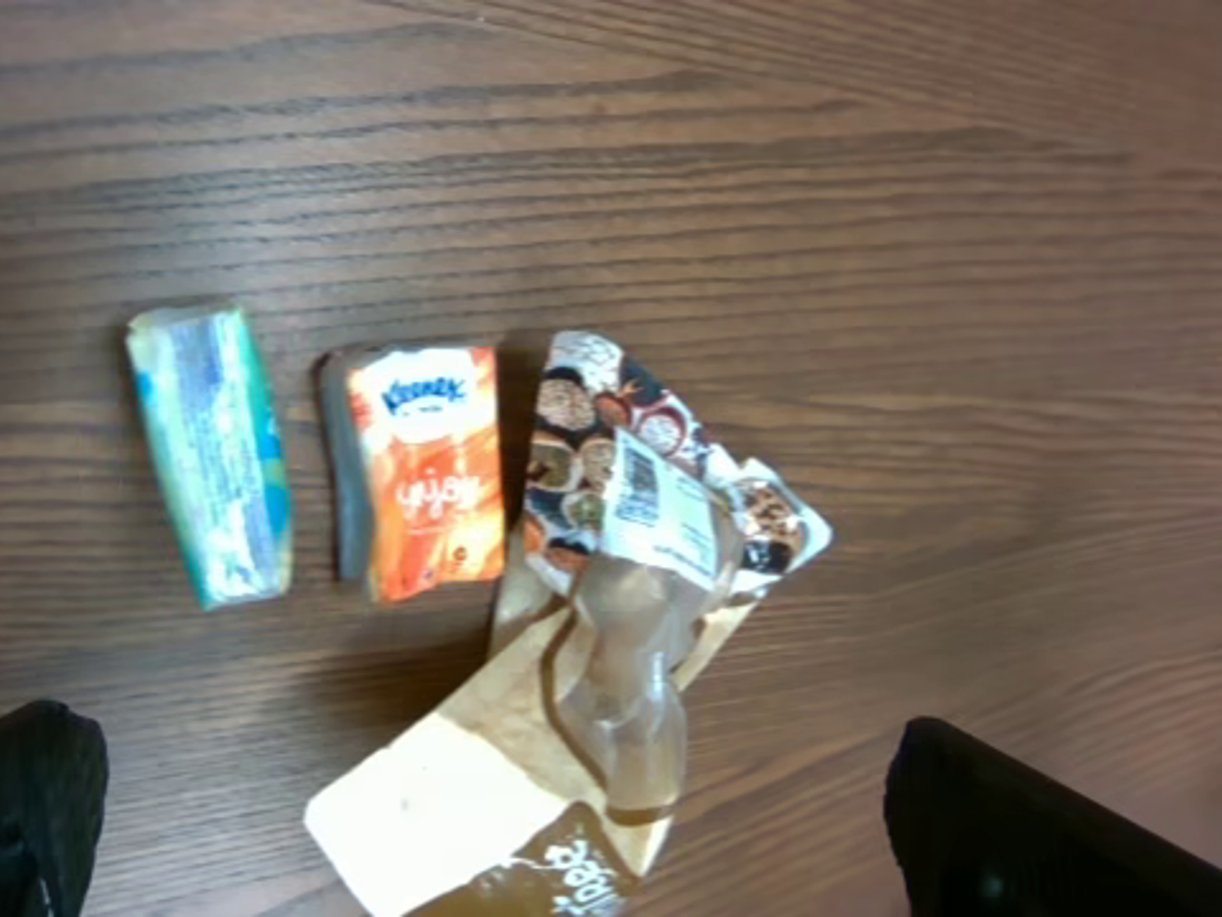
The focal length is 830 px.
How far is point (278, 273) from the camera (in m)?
0.25
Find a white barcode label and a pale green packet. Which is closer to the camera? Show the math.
White barcode label: pixel (655, 500), depth ≈ 25.1 cm
Pale green packet: pixel (192, 347), depth ≈ 19.5 cm
Comparison: 19.5 < 25.1
Answer: pale green packet
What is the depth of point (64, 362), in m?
0.23
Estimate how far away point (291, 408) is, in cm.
25.8
